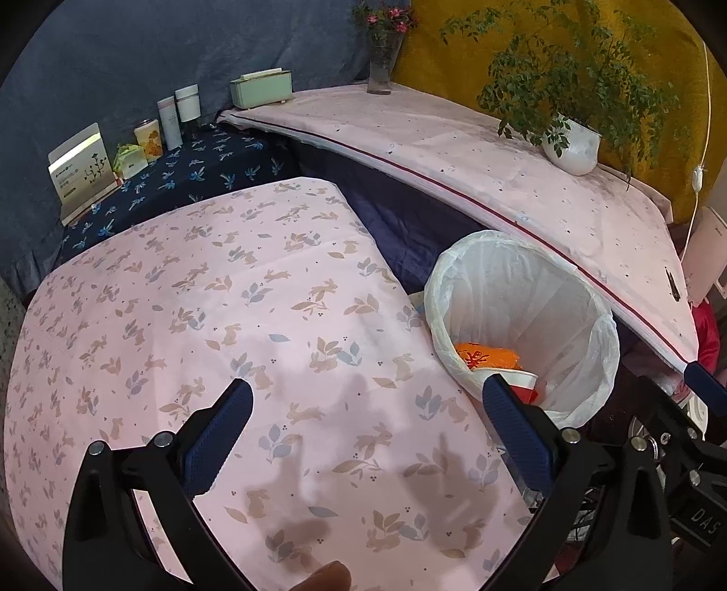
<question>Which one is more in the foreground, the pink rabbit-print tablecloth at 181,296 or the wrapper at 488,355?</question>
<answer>The pink rabbit-print tablecloth</answer>
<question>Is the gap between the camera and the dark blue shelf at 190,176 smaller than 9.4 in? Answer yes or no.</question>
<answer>No</answer>
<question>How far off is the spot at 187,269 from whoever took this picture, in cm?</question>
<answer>Approx. 30.3 cm</answer>
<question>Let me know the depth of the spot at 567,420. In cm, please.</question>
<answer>Approx. 17.5 cm</answer>
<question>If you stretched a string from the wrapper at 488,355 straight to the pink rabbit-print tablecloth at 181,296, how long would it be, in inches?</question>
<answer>Approx. 16.3 in</answer>
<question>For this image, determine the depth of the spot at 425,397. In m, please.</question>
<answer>Approx. 0.216 m</answer>
